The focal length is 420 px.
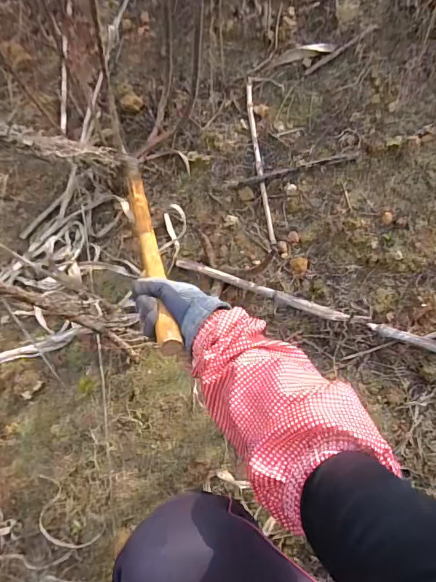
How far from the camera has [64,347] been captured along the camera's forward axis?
0.834 m

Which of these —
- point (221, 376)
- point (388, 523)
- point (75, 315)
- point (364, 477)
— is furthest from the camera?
point (75, 315)

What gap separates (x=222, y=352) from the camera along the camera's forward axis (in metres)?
0.432

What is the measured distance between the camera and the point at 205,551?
35.4cm

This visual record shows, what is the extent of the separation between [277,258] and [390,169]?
0.278 meters

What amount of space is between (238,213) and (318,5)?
42.9 cm

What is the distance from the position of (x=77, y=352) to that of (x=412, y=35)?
86.6 centimetres

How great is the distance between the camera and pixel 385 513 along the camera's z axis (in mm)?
212

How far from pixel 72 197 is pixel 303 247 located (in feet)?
1.608

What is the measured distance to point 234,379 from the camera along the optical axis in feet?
1.342

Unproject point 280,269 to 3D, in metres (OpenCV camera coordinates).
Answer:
(0.129, -0.040, 0.836)

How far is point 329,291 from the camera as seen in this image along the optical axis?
2.661ft

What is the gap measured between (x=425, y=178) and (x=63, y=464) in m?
0.841

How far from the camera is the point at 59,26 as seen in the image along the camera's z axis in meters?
1.101

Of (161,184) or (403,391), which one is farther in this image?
(161,184)

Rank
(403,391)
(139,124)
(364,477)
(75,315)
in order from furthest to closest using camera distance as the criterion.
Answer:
(139,124) → (403,391) → (75,315) → (364,477)

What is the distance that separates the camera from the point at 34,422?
78.2cm

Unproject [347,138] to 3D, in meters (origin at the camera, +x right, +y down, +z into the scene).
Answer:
(0.265, -0.302, 0.845)

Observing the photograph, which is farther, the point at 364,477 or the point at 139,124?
the point at 139,124

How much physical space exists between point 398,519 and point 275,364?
209mm

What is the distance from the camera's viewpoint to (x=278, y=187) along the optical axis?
0.865 meters

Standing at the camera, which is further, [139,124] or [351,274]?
[139,124]

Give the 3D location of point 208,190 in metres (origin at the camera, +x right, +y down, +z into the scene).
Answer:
(-0.012, -0.202, 0.910)
